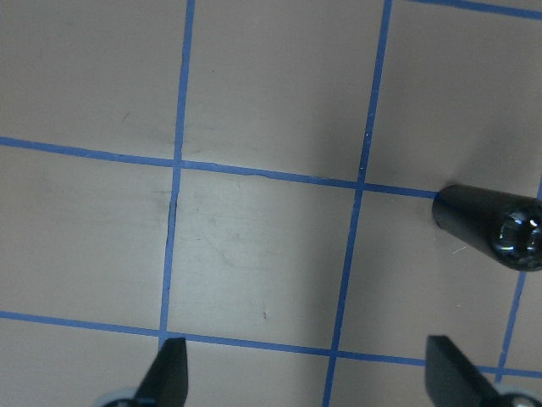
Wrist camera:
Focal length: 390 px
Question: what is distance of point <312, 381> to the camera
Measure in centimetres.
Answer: That's 55.8 cm.

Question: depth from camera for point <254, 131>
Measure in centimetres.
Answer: Maybe 50.4 cm.

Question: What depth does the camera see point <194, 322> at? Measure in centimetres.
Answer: Maybe 54.3 cm.

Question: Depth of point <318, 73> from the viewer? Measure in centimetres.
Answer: Roughly 49.3 cm from the viewpoint.

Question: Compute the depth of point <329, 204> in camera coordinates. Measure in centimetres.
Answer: Estimated at 51.9 cm.

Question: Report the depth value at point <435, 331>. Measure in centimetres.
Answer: Its depth is about 54.7 cm.

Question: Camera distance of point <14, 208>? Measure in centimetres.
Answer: Approximately 51.7 cm.

